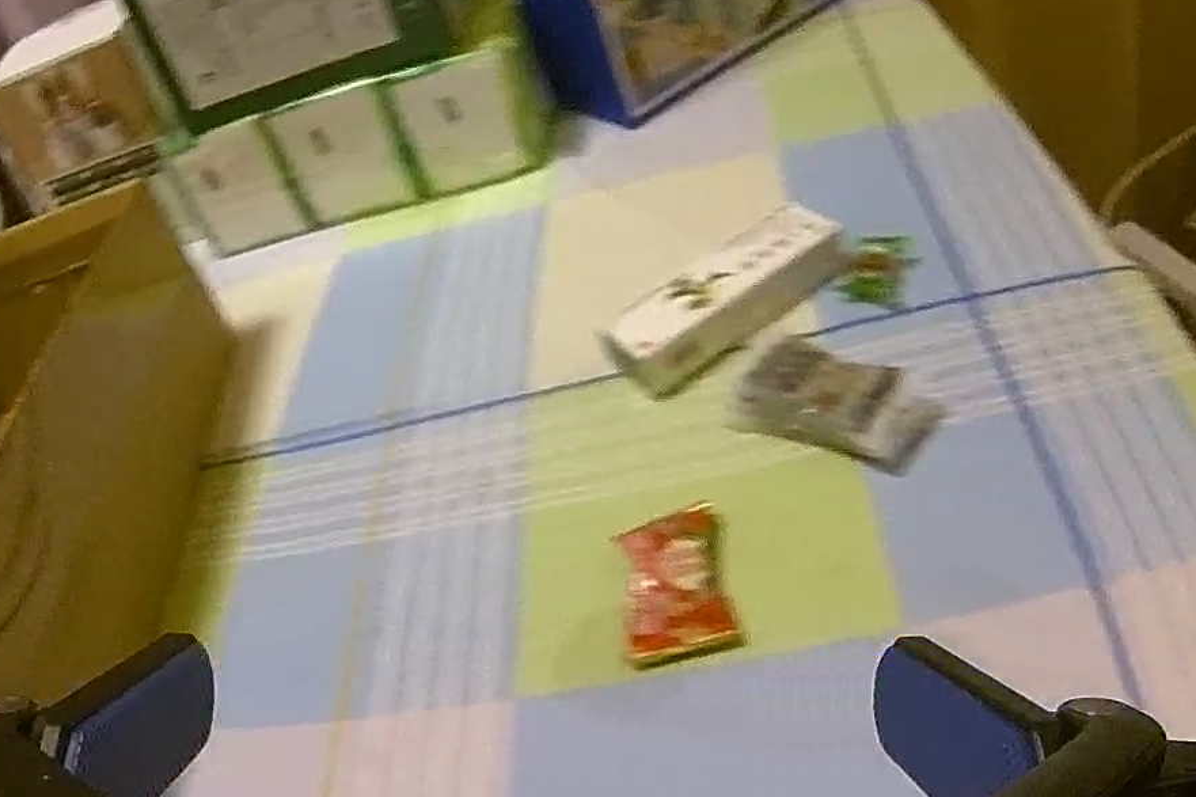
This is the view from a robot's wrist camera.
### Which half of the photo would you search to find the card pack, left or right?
Right

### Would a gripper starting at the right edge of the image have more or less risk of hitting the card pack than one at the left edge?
More

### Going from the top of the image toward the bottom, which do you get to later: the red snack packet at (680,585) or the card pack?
The red snack packet

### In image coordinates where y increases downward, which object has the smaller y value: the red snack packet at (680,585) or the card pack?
The card pack

